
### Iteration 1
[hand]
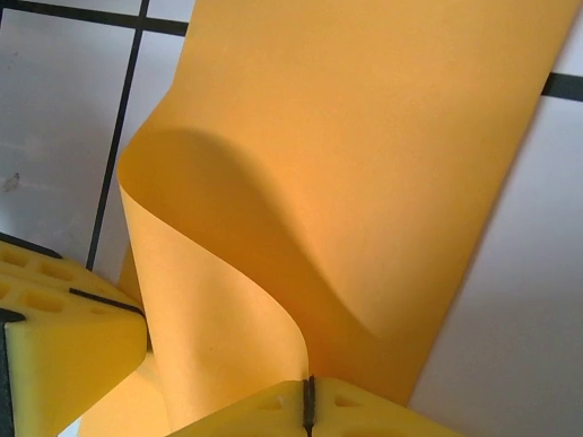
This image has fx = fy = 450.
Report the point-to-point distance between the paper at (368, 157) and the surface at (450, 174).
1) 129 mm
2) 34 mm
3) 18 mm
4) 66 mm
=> 3)

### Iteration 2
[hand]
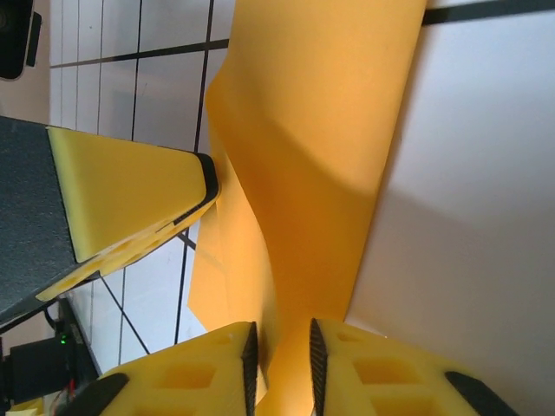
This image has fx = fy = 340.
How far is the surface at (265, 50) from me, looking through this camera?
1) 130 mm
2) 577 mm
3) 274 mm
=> 1)
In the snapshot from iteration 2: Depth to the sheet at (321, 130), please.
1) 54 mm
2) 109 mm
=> 2)
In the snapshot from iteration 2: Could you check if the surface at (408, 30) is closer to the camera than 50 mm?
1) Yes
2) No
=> 2)

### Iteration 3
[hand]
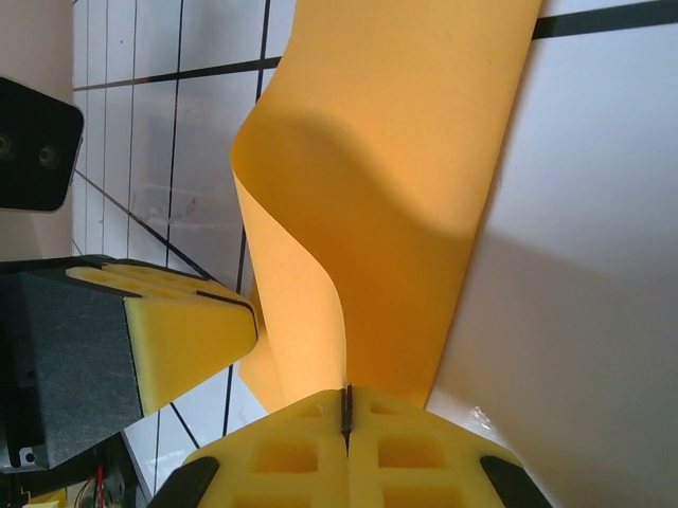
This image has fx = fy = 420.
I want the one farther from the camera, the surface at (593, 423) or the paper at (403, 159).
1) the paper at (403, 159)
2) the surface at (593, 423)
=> 1)
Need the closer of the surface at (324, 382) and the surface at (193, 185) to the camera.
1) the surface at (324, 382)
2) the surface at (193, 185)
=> 1)
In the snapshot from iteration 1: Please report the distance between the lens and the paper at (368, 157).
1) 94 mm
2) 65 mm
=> 1)
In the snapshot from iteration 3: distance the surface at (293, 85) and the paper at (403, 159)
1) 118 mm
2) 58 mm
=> 2)
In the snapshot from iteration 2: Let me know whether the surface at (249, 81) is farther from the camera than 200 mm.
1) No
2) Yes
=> 1)
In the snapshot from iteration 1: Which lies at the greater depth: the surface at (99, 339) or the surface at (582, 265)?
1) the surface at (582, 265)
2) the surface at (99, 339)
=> 2)
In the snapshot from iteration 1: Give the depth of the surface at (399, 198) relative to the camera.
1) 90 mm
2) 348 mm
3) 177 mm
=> 1)
